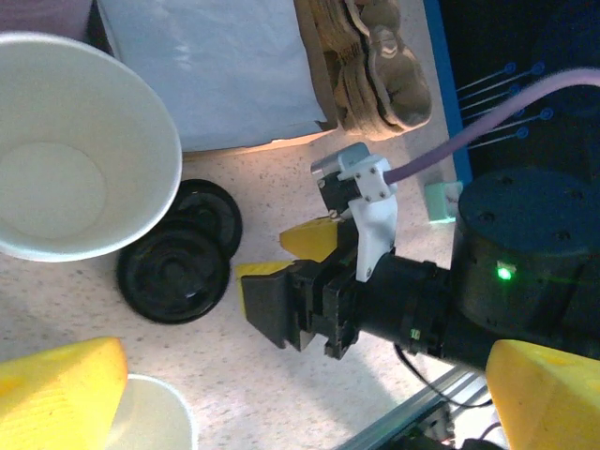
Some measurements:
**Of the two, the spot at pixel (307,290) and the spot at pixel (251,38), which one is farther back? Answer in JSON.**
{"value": "spot at pixel (251,38)"}

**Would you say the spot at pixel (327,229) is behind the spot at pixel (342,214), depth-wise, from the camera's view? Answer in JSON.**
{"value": true}

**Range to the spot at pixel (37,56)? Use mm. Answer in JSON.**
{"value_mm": 143}

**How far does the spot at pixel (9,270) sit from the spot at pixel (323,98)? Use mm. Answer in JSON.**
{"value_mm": 329}

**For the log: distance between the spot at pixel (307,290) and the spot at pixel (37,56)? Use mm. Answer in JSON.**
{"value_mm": 171}

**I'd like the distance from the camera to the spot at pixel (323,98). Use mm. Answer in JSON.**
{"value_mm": 407}

